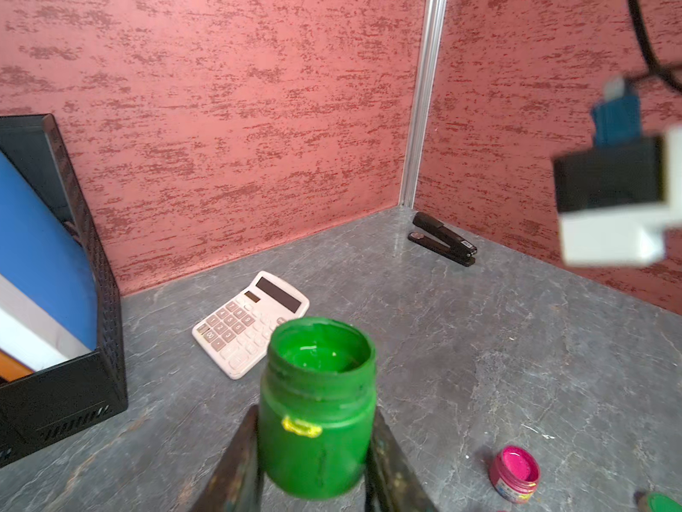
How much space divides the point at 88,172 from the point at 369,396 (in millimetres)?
537

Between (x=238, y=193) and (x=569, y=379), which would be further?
(x=238, y=193)

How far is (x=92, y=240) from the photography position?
1.246 ft

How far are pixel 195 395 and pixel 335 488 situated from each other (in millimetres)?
332

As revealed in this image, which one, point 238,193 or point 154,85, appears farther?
point 238,193

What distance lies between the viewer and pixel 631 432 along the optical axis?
13.68 inches

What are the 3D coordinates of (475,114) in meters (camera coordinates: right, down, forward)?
(0.320, -0.319, 0.727)

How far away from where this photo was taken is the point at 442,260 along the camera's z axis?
0.632 metres

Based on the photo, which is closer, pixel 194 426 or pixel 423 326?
pixel 194 426

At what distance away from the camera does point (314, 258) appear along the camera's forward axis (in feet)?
2.001

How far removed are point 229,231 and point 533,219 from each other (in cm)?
68.1

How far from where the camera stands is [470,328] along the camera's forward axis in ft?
1.519

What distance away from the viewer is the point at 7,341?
224 mm

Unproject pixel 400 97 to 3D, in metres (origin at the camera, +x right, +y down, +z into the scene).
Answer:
(0.150, -0.386, 0.765)

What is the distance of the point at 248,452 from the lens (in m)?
0.071

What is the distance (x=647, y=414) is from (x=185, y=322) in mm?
599

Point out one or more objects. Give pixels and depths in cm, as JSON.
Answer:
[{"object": "green paint jar", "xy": [317, 399], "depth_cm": 6.4}, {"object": "calculator", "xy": [250, 323], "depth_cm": 40.6}]

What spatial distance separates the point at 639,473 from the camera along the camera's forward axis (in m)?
0.312
